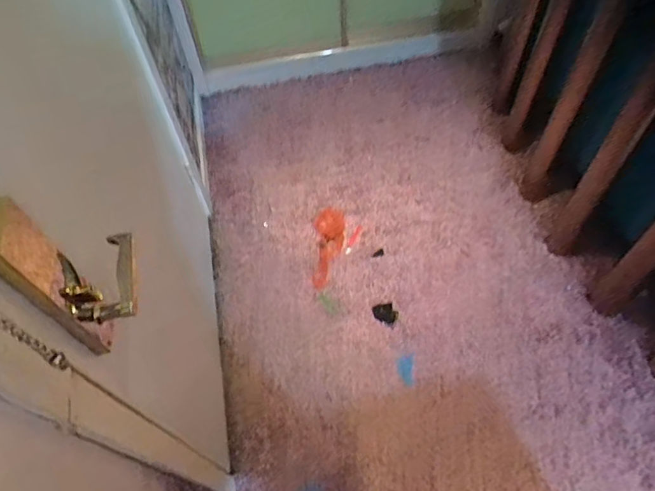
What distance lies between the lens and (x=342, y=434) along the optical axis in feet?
4.517

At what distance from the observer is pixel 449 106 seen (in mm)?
2051

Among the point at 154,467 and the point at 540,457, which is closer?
the point at 154,467

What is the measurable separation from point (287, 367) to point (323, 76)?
4.527ft

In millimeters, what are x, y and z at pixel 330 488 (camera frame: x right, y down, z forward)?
(7, 655, 1286)

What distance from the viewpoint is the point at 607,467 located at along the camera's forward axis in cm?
130.1

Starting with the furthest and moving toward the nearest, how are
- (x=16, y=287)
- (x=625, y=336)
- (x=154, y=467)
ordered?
(x=625, y=336) > (x=154, y=467) > (x=16, y=287)

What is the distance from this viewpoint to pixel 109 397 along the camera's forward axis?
656 millimetres

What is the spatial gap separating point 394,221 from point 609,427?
36.24 inches

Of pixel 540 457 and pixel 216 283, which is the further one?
pixel 216 283

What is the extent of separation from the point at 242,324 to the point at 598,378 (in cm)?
111.6

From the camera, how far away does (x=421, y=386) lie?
1446mm

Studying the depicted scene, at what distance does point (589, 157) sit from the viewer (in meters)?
1.507

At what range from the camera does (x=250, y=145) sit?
195.8cm

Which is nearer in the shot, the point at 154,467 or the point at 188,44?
the point at 154,467

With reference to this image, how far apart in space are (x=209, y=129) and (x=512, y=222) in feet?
4.523

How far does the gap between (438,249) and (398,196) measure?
26.9cm

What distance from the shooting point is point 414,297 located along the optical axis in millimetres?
1619

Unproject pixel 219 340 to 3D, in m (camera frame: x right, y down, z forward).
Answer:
(-0.349, 0.309, 1.547)

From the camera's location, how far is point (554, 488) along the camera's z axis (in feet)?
4.204

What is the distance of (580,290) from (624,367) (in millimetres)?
271

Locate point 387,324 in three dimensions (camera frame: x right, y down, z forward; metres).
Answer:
(0.195, 0.258, 1.550)

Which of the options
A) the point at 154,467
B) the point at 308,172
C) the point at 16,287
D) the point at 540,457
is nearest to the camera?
the point at 16,287
